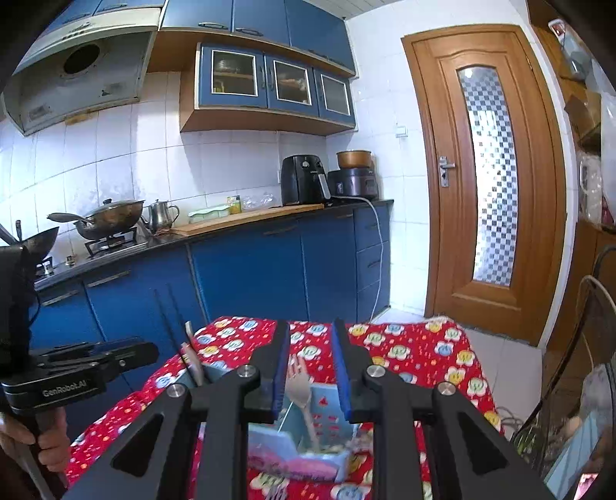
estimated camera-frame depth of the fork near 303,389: 20.7 centimeters.
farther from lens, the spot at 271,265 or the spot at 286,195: The spot at 286,195.
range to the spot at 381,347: 39.9 centimeters.
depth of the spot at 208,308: 76.4 centimeters.
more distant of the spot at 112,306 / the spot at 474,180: The spot at 474,180.
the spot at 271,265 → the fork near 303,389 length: 73.8 centimeters.
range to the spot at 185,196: 108.2 centimeters.
